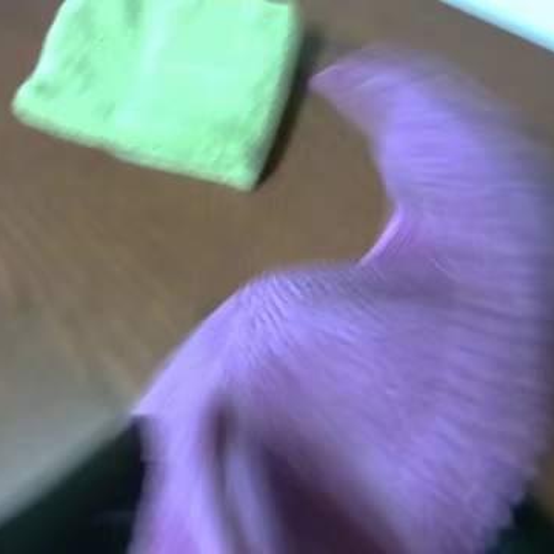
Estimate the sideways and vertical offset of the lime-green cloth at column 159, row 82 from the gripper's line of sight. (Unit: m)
The sideways and vertical offset from the gripper's axis to the lime-green cloth at column 159, row 82 is 0.078 m left and 0.052 m up.

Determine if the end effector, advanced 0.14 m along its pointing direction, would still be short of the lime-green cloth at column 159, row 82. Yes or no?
yes

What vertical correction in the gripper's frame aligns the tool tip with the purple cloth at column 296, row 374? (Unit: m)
For the arm to point straight at the purple cloth at column 296, row 374, its up/down shift in the end effector's frame is 0.072 m down.

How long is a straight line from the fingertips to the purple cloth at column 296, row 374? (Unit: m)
Distance from the fingertips to the purple cloth at column 296, row 374: 0.145 m.

